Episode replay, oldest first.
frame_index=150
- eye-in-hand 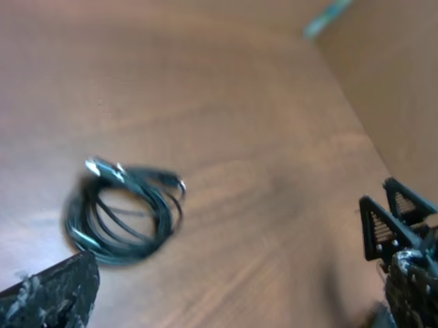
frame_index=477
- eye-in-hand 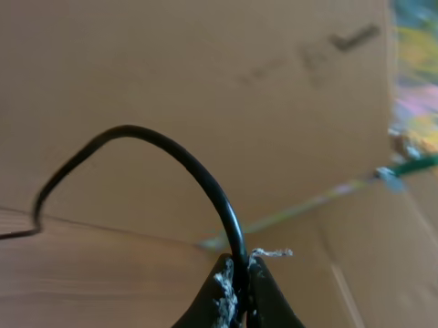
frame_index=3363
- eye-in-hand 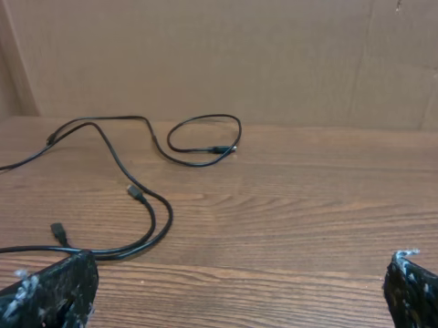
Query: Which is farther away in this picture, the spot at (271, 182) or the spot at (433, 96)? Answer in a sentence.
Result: Between the spot at (271, 182) and the spot at (433, 96), the one lying at greater depth is the spot at (433, 96).
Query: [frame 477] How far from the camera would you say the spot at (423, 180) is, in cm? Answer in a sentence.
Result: The distance from the camera to the spot at (423, 180) is 88 cm.
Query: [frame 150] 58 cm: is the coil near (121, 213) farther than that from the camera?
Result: No
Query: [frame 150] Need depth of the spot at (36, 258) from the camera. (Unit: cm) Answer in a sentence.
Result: The spot at (36, 258) sits 31 cm from the camera.
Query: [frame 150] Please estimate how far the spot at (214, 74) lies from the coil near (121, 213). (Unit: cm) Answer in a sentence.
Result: distance from the spot at (214, 74) to the coil near (121, 213) is roughly 36 cm
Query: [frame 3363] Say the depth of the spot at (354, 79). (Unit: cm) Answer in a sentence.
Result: By my estimate, the spot at (354, 79) is 55 cm from the camera.
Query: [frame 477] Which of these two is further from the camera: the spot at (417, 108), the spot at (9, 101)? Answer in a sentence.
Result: Comparing the spot at (9, 101) and the spot at (417, 108), the more distant object is the spot at (417, 108).
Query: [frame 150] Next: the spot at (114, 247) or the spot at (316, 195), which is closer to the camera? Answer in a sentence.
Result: The spot at (114, 247) and the spot at (316, 195) differ in depth, and the closer of them is the spot at (114, 247).
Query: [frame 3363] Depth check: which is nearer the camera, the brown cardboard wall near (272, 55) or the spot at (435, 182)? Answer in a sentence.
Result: In the comparison between the brown cardboard wall near (272, 55) and the spot at (435, 182), the closer to the camera is the spot at (435, 182).
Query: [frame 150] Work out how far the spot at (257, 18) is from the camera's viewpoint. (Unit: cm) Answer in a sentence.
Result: The spot at (257, 18) appears at a camera distance of 81 cm.
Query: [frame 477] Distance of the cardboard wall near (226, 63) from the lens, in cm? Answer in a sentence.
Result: The cardboard wall near (226, 63) sits 43 cm from the camera.
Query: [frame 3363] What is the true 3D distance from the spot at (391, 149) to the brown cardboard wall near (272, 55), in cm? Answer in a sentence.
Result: The distance of the spot at (391, 149) from the brown cardboard wall near (272, 55) is about 28 cm.
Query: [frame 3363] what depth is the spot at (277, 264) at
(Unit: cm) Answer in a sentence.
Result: The range from the camera to the spot at (277, 264) is 30 cm.
